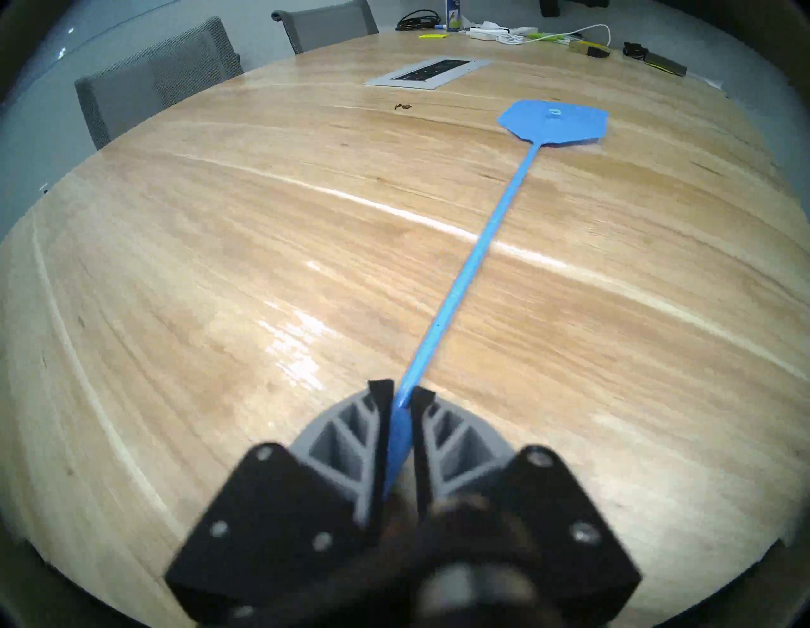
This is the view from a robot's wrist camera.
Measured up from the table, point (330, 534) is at 0.049 metres.
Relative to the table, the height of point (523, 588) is 0.054 metres.
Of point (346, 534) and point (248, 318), point (248, 318) is lower.
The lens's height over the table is 0.117 metres.
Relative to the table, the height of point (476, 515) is 0.045 metres.
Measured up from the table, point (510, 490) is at 0.038 metres.
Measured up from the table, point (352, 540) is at 0.050 metres.
